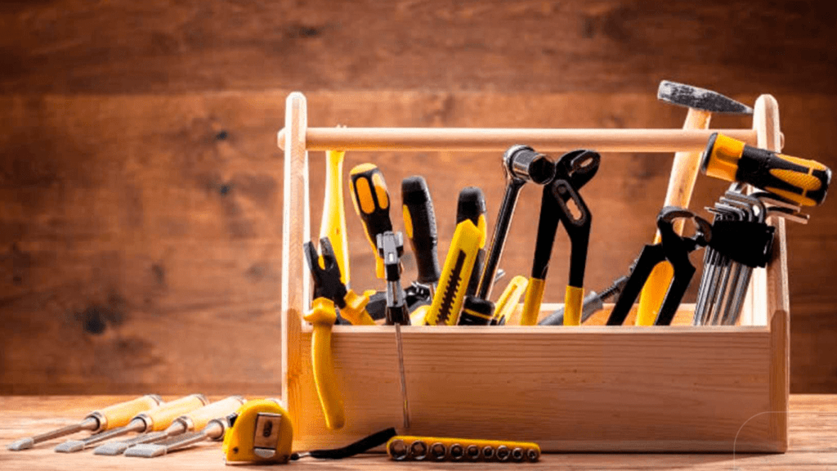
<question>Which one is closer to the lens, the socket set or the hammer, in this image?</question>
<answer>the socket set</answer>
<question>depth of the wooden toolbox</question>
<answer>1.31 metres</answer>
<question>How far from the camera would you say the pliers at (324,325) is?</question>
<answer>1.30 metres</answer>
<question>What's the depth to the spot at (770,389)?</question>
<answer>1.31 metres</answer>
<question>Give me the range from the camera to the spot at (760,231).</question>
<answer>1.31 metres</answer>
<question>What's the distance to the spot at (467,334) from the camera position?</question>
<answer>1.31 metres</answer>
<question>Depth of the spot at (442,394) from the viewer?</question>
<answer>1.31 metres</answer>
